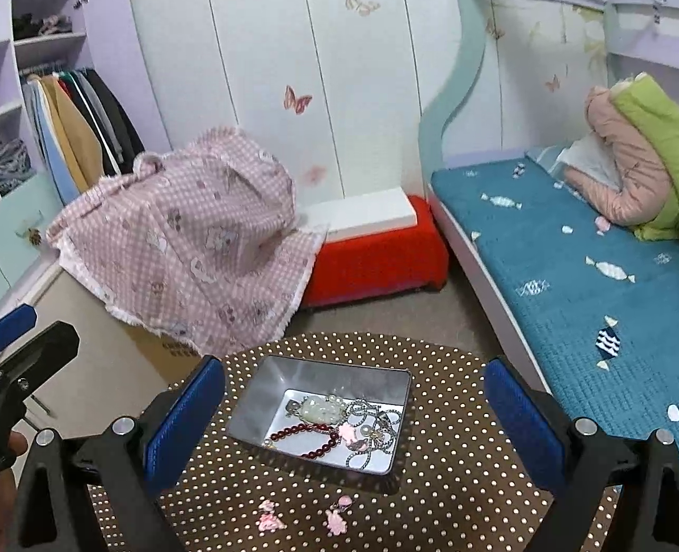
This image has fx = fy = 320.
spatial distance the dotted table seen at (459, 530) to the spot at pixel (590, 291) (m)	0.76
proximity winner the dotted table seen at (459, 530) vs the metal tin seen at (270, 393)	dotted table
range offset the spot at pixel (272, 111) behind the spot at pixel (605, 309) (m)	0.64
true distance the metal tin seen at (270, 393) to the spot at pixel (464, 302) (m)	1.19
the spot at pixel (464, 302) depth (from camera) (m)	1.34
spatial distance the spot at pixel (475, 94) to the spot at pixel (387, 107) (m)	0.41
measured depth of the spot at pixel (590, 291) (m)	0.67
